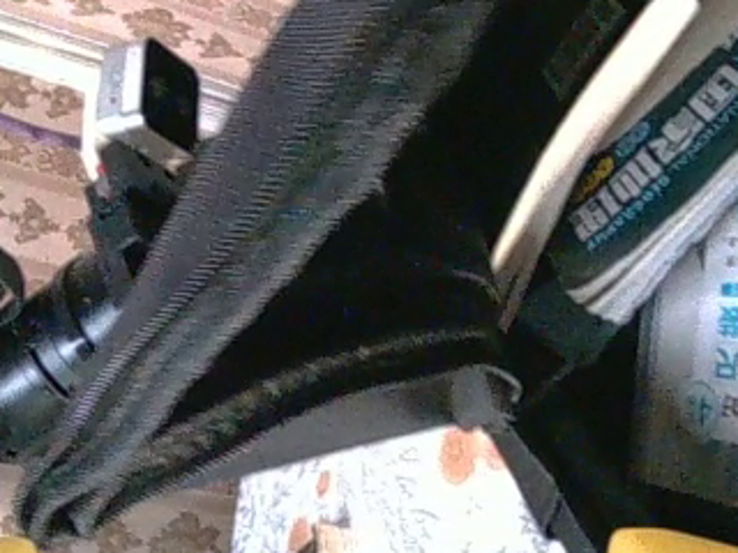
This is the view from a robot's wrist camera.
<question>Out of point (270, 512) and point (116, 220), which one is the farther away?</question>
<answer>point (270, 512)</answer>
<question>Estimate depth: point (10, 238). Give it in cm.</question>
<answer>85.3</answer>
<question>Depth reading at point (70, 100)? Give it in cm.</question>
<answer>91.8</answer>
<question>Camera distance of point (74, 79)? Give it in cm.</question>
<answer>91.4</answer>
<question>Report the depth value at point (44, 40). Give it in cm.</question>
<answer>89.0</answer>
